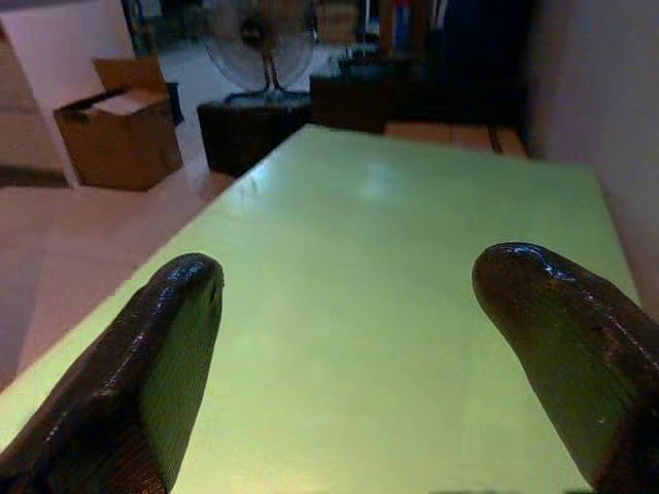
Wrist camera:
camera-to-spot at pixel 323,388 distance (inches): 11.3
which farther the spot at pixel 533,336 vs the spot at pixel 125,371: spot at pixel 533,336
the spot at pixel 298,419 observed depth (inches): 10.5
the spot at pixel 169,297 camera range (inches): 3.0
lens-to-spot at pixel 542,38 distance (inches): 33.9
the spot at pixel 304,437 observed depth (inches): 10.1
